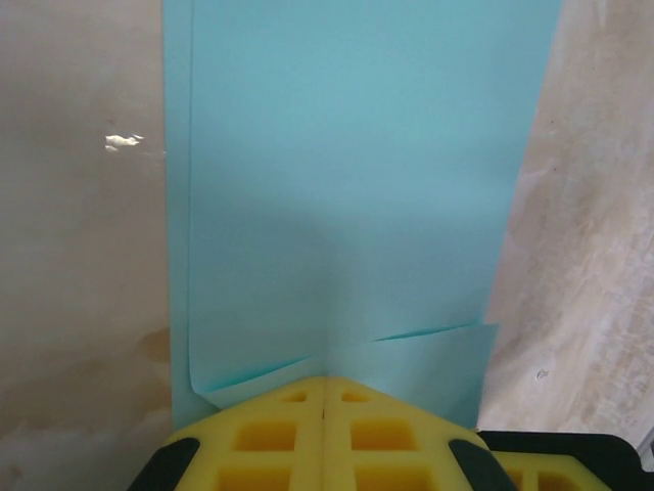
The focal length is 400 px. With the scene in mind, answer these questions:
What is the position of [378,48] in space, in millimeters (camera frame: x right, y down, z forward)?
(11, -38, 77)

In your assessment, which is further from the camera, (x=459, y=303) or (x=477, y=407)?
(x=477, y=407)

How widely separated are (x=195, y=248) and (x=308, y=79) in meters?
0.035

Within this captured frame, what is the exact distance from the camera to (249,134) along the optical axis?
6.6 cm

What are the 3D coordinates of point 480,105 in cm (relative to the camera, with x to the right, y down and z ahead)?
(4.1, -3.6, 10.1)

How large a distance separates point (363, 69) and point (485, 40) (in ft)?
0.132

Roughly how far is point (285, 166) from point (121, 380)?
0.147 feet

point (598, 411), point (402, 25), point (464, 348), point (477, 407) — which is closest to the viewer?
point (402, 25)

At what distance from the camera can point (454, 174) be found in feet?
0.335

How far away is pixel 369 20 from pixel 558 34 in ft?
0.245

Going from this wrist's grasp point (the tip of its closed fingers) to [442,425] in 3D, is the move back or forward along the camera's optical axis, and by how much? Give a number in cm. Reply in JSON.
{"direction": "back", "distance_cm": 2.6}

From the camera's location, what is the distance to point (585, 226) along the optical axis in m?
0.168

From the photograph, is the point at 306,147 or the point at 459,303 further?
the point at 459,303

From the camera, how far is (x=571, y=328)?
0.194m

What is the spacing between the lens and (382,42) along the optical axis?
0.252 ft

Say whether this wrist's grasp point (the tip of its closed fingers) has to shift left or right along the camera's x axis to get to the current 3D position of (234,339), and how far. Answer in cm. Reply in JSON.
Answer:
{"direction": "left", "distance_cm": 1.7}

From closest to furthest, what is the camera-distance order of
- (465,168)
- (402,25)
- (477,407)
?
(402,25) < (465,168) < (477,407)

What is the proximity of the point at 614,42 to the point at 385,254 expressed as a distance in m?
0.121

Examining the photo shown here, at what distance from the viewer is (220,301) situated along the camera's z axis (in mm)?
71

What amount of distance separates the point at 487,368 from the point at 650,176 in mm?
148

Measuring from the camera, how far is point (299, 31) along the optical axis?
0.066m

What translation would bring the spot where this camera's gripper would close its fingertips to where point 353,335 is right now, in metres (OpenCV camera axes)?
(0.007, -0.014, 0.001)

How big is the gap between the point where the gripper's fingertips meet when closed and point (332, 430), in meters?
0.028

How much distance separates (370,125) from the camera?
81 millimetres

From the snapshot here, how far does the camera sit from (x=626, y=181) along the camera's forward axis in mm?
185

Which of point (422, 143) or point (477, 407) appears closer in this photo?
point (422, 143)

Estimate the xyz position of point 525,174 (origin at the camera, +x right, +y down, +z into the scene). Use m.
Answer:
(0.064, -0.023, 0.125)
